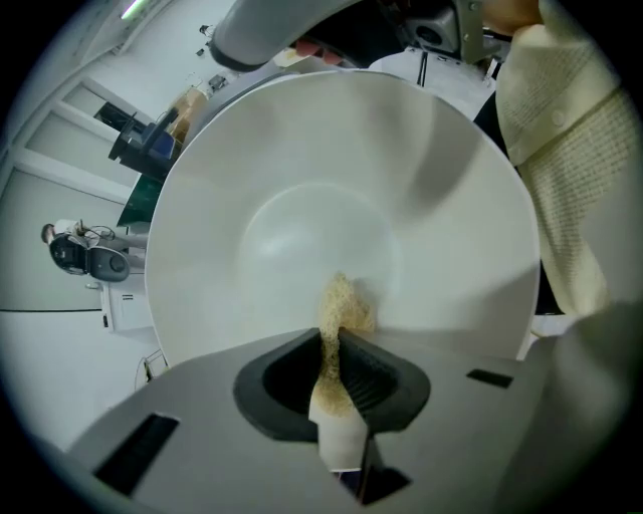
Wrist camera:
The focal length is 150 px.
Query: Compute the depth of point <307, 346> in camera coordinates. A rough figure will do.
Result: 73mm
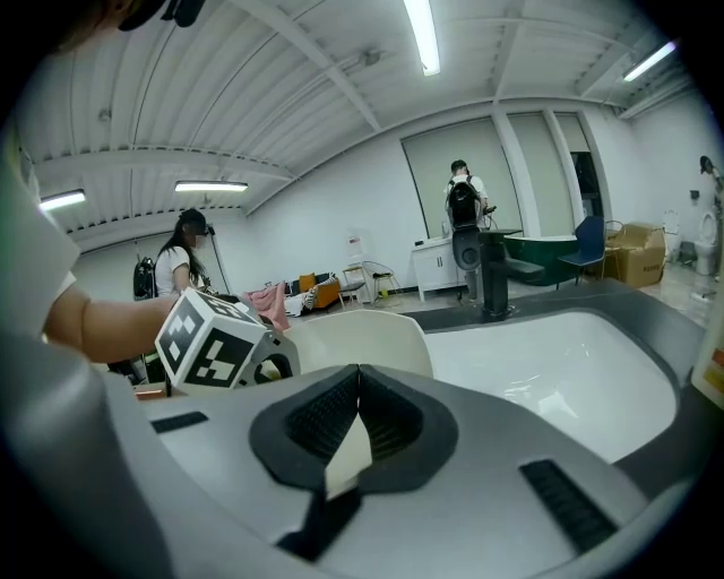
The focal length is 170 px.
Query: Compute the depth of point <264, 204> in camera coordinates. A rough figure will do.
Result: 3711mm
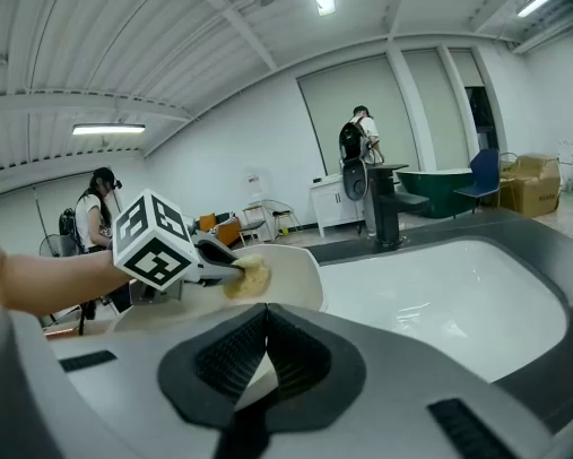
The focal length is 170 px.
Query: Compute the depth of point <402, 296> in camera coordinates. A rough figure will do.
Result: 254mm
